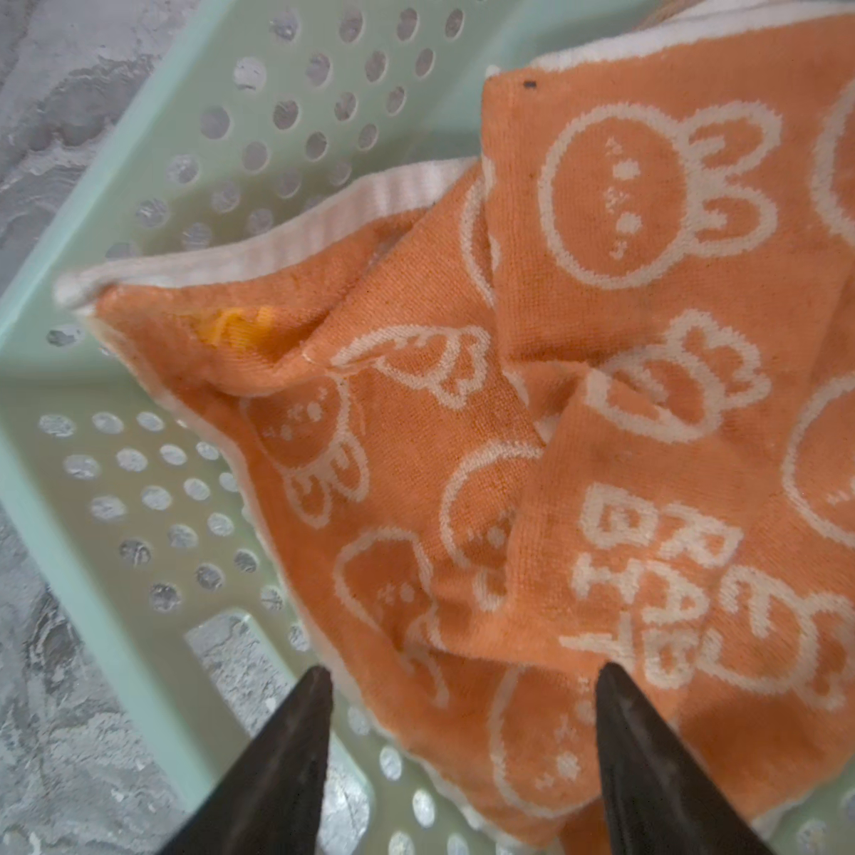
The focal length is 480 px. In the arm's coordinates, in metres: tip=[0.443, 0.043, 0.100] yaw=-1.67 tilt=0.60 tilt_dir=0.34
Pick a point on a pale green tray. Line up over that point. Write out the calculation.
Pale green tray: pixel (33, 372)
Spot straight below the gripper: (498, 623)
Offset right in the image ~ -0.129 m
Offset up in the image ~ 0.067 m
Image right, in the arm's axes = (cos(yaw), sin(yaw)) = (cos(-1.67), sin(-1.67)) = (-0.099, -0.995)
Image up, in the arm's axes = (-sin(yaw), cos(yaw)) = (0.995, -0.099)
Move = offset right * image right + offset up * image up = -0.129 * (-0.099, -0.995) + 0.067 * (0.995, -0.099) = (0.079, 0.122) m
Goal = tip + move = (0.443, 0.043) + (0.079, 0.122) = (0.522, 0.165) m
Length of the move = sqrt(0.079**2 + 0.122**2) = 0.145 m
Lined up before the move (within 0.02 m)? 0.145 >= 0.02, so no
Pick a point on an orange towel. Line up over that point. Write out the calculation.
Orange towel: pixel (700, 372)
Spot straight below the gripper: (498, 623)
Offset right in the image ~ 0.057 m
Offset up in the image ~ 0.065 m
Image right, in the arm's axes = (cos(yaw), sin(yaw)) = (cos(-1.67), sin(-1.67)) = (-0.099, -0.995)
Image up, in the arm's axes = (-sin(yaw), cos(yaw)) = (0.995, -0.099)
Move = offset right * image right + offset up * image up = 0.057 * (-0.099, -0.995) + 0.065 * (0.995, -0.099) = (0.059, -0.063) m
Goal = tip + move = (0.443, 0.043) + (0.059, -0.063) = (0.502, -0.020) m
Length of the move = sqrt(0.059**2 + (-0.063)**2) = 0.086 m
Lined up before the move (within 0.02 m)? 0.086 >= 0.02, so no
